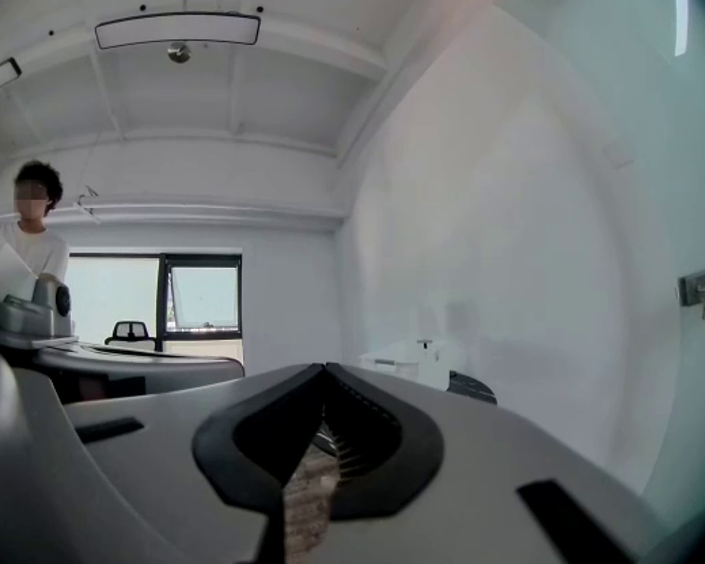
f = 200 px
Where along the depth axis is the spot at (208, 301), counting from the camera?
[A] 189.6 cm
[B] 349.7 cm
A
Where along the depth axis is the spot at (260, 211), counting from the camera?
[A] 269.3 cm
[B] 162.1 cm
B
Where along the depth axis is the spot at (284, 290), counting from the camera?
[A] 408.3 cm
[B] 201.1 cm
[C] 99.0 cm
B
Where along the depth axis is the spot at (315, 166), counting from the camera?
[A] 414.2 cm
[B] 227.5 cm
B
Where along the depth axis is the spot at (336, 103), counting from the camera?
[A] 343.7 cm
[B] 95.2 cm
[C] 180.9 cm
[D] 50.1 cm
C
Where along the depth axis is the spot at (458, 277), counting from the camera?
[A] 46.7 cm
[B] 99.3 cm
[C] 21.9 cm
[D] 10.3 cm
B
